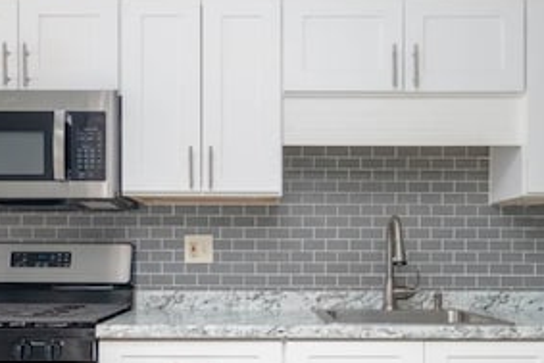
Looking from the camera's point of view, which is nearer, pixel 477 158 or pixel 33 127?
pixel 33 127

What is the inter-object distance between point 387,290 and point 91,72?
143 centimetres

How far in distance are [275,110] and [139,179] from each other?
1.86 ft

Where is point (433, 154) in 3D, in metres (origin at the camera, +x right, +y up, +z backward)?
(0.68, 0.10, -2.78)

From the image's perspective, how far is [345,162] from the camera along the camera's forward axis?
9.10 ft

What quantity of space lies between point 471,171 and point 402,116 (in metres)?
0.49

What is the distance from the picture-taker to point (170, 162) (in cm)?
242

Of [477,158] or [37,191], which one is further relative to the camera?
[477,158]

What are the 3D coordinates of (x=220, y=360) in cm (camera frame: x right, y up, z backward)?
(-17, -59, -208)

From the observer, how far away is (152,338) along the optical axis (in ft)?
6.81

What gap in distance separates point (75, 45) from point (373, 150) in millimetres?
1254

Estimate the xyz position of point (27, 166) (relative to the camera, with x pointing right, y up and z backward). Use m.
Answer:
(-0.88, 0.05, -2.33)

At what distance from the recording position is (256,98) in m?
2.45

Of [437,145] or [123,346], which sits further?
[437,145]

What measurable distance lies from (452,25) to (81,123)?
1.40 meters

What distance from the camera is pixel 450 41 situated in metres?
2.49

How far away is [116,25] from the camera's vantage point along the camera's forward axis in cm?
247

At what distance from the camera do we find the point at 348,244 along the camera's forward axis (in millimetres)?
2736

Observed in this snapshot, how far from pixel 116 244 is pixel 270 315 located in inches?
29.8

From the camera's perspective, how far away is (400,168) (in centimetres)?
277

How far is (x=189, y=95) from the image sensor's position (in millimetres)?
2446
